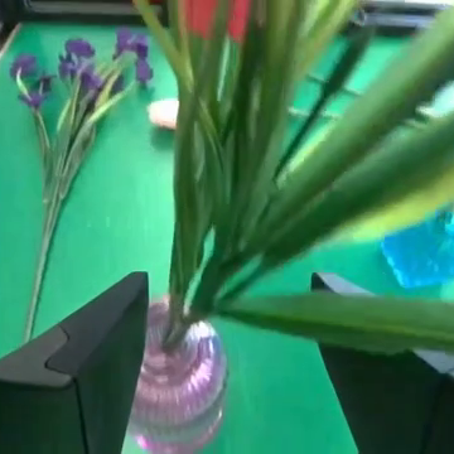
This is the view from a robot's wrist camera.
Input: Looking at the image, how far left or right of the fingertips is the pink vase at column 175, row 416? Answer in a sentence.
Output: That's 2.2 cm to the left.
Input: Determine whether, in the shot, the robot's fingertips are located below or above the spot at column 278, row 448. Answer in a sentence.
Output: In the shot, the robot's fingertips are above the spot at column 278, row 448.
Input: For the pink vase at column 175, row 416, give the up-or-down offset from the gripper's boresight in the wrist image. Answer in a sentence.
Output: The pink vase at column 175, row 416 is 9.2 cm down.
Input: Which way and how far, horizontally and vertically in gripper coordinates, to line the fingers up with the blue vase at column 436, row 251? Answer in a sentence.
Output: Shift 14.7 cm to the right and 5.7 cm down.
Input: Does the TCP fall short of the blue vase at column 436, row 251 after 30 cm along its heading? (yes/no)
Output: No.
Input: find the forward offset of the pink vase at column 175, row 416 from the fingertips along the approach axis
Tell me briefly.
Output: Approximately 4.7 cm.
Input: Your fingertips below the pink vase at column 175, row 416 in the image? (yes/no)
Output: No.
